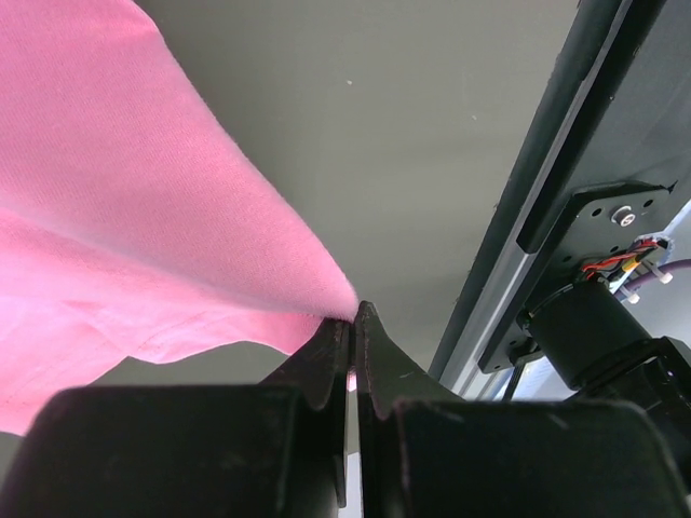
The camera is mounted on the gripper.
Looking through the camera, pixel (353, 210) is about 7.9 in away.
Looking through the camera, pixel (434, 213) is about 8.7 in away.
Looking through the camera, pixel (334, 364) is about 3.5 in away.
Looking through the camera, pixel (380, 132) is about 6.9 in away.
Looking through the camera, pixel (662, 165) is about 9.7 in away.
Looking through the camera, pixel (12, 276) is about 6.0 in away.
